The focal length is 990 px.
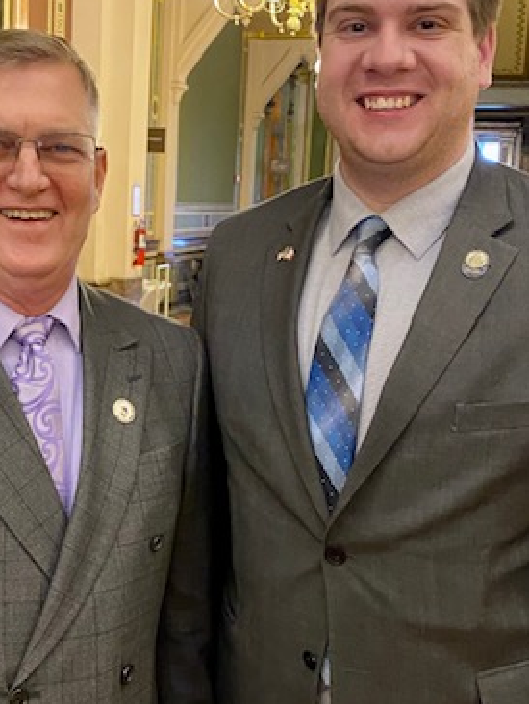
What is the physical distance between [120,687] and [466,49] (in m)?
0.95

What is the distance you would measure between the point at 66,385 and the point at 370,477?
1.37 ft

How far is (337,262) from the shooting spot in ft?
4.67

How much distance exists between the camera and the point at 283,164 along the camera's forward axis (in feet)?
52.6

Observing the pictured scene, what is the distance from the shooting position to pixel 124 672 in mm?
1238

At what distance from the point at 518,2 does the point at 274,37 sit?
4.10 m

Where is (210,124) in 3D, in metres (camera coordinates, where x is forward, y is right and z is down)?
(13.23, -0.72, -3.00)

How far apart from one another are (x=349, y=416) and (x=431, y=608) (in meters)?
0.27

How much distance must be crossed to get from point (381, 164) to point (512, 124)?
18.0m

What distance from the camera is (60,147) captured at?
1268mm

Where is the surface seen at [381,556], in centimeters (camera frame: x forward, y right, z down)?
(127, 15, 26)

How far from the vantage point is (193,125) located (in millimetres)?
12845

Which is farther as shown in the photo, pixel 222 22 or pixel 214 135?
pixel 214 135

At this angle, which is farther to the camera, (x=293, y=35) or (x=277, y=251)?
(x=293, y=35)

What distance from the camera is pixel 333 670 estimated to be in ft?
4.27

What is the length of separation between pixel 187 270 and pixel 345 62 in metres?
11.0

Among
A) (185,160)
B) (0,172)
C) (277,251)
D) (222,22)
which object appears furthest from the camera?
(185,160)

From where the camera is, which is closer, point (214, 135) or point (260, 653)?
point (260, 653)

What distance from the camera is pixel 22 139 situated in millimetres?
1245

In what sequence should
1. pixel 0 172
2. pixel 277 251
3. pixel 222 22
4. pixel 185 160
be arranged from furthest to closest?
pixel 185 160 > pixel 222 22 > pixel 277 251 > pixel 0 172

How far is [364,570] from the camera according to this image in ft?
4.19

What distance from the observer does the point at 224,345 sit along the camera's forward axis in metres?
1.44

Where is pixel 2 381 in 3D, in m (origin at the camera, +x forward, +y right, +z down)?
(1.20, -0.32, 0.04)
